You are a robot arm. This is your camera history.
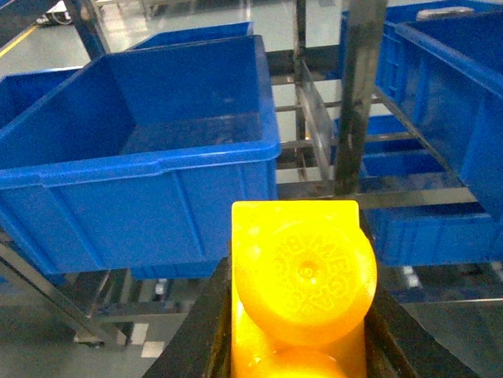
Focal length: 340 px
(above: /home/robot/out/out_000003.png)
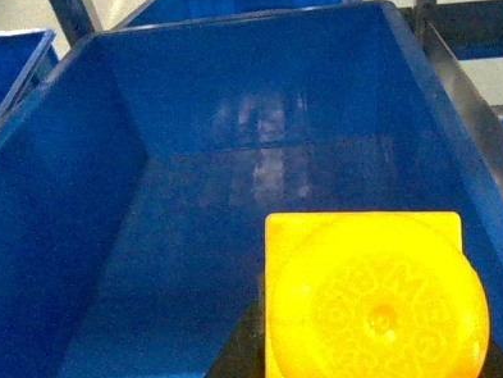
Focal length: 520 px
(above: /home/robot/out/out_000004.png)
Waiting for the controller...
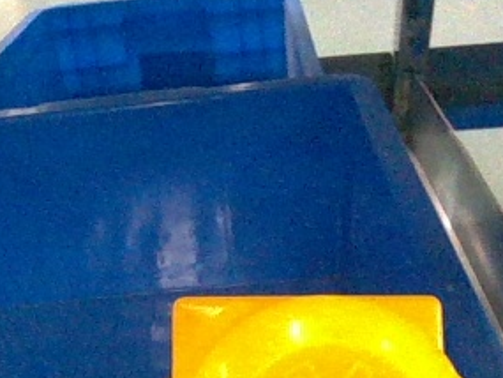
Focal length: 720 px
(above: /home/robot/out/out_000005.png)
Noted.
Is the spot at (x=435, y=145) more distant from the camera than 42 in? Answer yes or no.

No.

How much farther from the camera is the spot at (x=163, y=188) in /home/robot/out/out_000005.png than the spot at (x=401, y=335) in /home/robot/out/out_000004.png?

18.8 in.

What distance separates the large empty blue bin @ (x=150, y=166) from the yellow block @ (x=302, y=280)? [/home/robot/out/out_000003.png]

Approximately 11.1 in.

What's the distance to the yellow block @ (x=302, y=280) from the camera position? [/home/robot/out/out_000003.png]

Approximately 2.6 in.

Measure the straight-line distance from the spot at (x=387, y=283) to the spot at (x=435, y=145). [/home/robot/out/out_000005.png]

Approximately 17.5 in.

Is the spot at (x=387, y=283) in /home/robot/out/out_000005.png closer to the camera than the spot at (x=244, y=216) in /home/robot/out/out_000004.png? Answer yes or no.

Yes.

